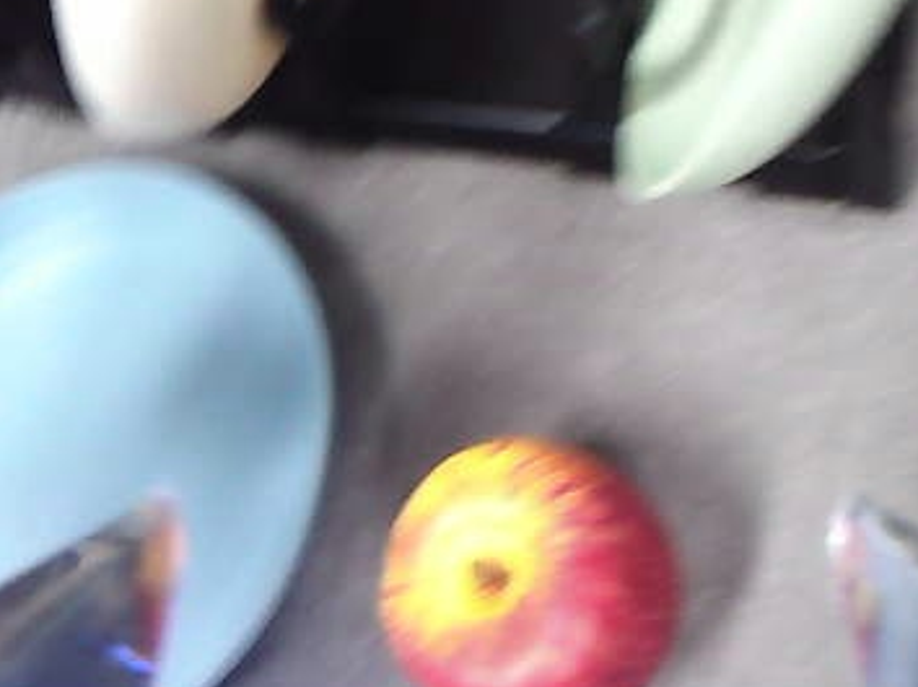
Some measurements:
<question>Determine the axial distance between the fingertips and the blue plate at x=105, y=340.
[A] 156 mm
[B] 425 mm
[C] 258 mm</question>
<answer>C</answer>
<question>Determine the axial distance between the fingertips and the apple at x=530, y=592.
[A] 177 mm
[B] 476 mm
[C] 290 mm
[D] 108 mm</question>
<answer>D</answer>
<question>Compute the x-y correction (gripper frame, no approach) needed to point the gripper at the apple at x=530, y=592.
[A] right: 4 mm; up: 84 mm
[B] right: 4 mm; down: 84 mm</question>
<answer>B</answer>
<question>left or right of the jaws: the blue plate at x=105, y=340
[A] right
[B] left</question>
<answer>B</answer>
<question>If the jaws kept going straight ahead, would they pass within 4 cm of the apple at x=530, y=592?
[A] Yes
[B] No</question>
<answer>B</answer>
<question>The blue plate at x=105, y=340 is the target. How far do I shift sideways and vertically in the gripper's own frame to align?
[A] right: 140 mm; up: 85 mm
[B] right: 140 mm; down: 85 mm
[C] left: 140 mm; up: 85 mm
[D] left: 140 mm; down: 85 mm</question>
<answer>D</answer>
